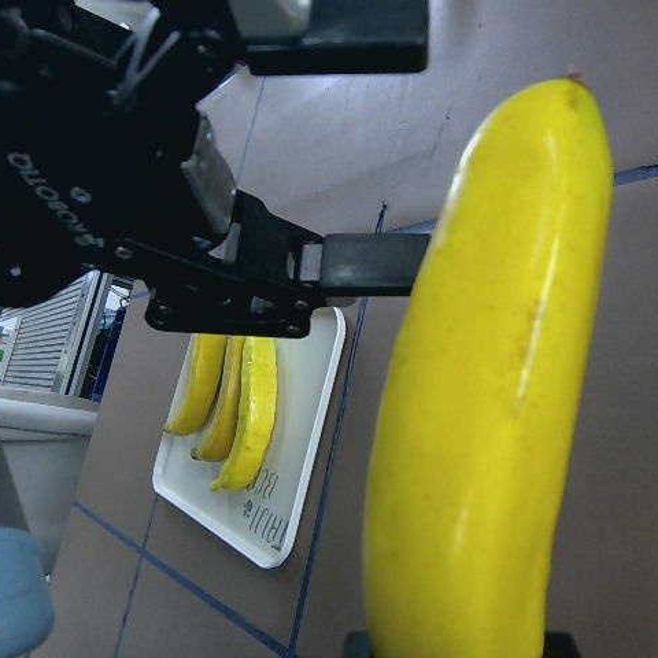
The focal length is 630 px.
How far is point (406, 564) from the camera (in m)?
0.11
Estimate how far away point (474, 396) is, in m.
0.11
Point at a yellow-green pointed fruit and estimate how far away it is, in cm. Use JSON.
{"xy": [479, 403], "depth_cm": 11.3}
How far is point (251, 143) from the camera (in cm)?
97.9
